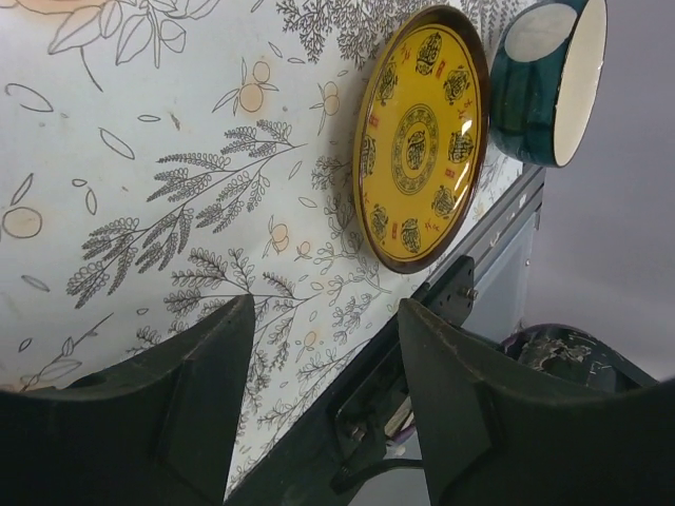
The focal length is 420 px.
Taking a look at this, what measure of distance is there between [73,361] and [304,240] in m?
0.11

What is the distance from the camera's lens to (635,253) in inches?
18.18

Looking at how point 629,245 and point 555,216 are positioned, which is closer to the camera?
point 629,245

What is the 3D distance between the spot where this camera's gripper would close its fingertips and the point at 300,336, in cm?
7.8

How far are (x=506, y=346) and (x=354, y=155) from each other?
19.4 cm

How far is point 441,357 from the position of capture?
93mm

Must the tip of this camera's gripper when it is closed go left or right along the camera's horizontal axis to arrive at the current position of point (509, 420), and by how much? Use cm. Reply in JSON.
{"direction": "right", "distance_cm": 2.7}

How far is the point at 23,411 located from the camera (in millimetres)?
42

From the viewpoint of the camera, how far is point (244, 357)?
0.13m

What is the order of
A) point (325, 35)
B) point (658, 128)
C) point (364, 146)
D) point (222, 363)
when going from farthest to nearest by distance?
point (658, 128) > point (364, 146) > point (325, 35) > point (222, 363)

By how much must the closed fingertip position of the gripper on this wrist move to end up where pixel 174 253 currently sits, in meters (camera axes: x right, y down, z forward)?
(-0.056, -0.019, 0.003)

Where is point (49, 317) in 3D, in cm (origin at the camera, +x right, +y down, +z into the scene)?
(-8.6, 1.9, 12.6)

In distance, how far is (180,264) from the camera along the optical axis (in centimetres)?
15.6

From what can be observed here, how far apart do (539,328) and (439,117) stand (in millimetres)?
157

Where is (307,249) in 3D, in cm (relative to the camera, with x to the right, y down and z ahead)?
(-1.1, -0.4, 20.8)

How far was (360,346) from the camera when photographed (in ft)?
0.90

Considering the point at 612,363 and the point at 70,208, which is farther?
the point at 612,363

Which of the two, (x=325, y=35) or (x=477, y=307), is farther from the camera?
(x=477, y=307)

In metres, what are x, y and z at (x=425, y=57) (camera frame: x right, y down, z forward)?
(0.055, -0.114, 0.235)

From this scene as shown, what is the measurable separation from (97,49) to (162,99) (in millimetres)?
23

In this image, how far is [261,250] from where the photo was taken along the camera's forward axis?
18.5cm

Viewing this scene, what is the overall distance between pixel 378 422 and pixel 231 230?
0.21 metres

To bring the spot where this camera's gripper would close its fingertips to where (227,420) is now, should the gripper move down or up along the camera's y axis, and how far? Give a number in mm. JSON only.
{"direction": "down", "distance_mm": 27}

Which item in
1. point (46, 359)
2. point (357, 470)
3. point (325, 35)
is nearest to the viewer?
point (46, 359)

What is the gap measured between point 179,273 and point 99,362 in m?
0.04

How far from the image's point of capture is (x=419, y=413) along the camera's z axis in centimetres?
11.4

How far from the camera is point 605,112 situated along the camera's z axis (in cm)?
40.6
